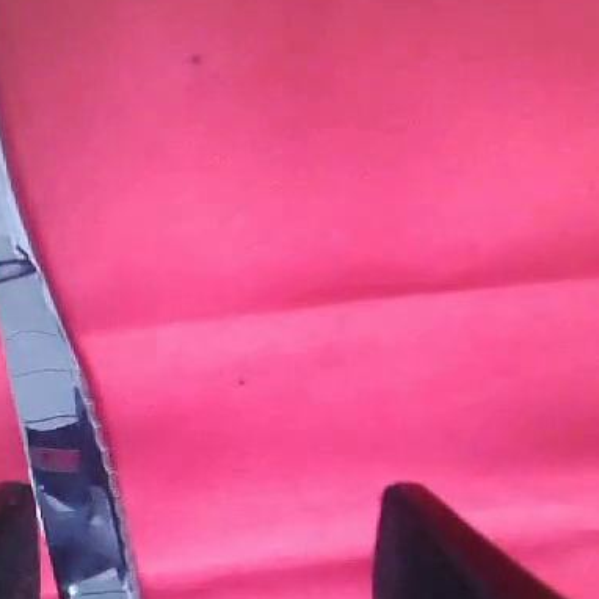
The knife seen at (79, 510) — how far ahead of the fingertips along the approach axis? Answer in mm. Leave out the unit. 39
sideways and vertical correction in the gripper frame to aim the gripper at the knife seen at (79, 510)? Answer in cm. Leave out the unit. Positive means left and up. [2.7, -2.1]
